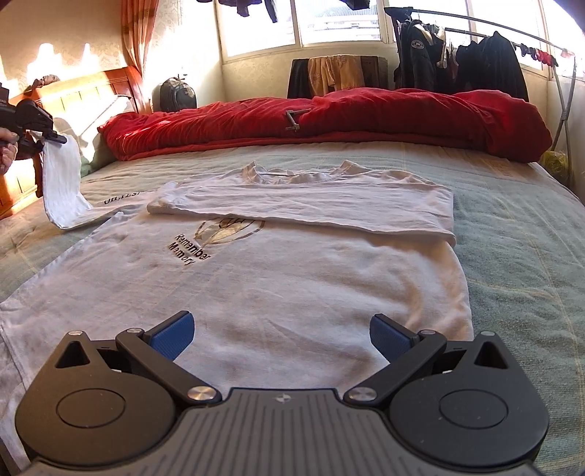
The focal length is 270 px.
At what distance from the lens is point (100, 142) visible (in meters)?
1.063

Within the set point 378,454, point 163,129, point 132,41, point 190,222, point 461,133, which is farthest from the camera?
point 132,41

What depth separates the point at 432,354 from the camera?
70mm

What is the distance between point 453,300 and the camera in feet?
0.538

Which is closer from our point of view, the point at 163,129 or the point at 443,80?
the point at 163,129

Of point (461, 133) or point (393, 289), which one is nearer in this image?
point (393, 289)

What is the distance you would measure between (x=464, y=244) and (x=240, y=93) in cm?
272.2

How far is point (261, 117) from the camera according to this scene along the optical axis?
759 mm

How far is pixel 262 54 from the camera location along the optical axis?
82.06 inches

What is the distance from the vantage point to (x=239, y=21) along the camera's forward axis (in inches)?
76.10

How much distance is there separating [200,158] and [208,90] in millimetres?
1956

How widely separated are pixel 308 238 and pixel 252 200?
136 mm

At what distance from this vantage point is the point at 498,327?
142 millimetres

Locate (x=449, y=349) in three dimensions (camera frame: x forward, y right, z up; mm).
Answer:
(75, 56, -33)

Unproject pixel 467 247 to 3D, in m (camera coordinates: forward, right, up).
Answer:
(0.222, 0.179, 0.004)

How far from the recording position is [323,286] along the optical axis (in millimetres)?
197

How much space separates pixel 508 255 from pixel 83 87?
1.811m

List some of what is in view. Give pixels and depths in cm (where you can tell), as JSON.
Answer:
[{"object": "clothes rack", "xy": [555, 77]}, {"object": "windows", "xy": [331, 22]}, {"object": "red quilt", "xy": [365, 117], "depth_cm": 62.9}]
